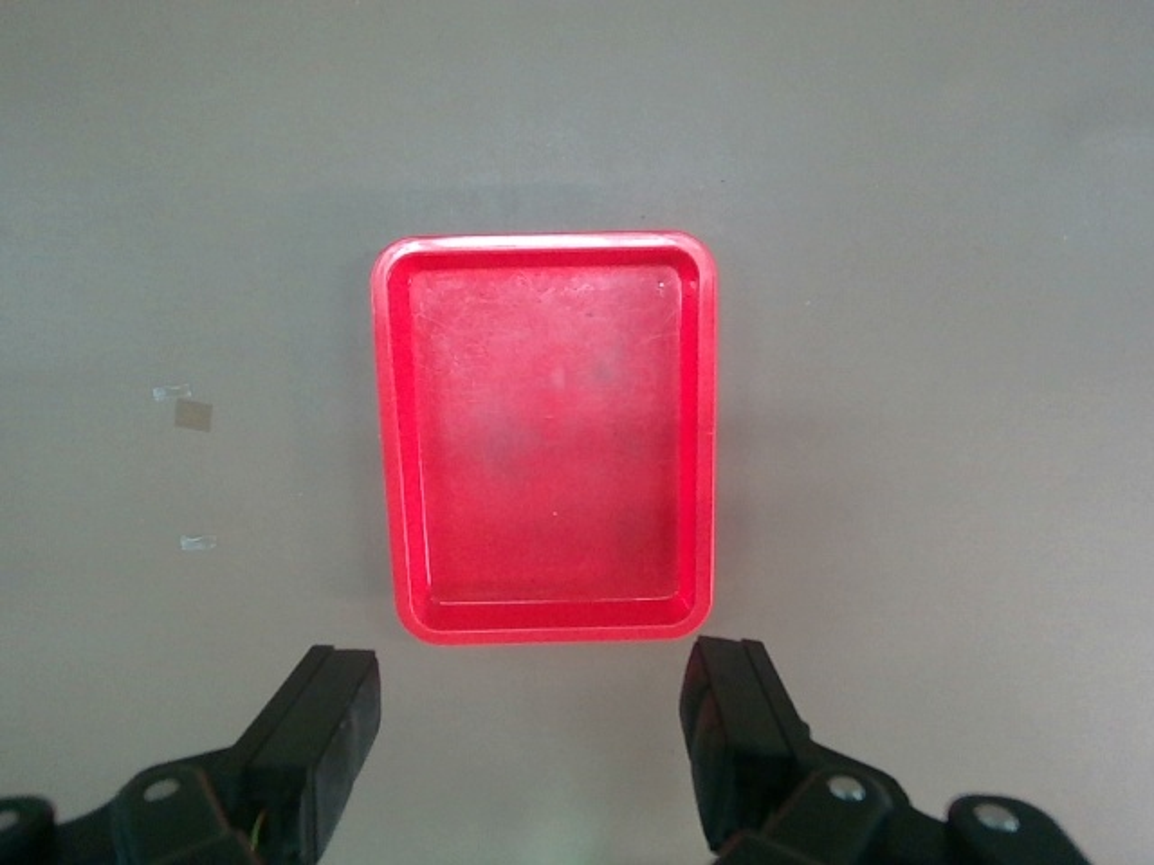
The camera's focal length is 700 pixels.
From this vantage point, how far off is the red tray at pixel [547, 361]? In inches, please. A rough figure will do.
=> I'd estimate 22 inches.
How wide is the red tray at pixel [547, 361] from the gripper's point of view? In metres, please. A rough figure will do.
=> Best guess: 0.26 metres.
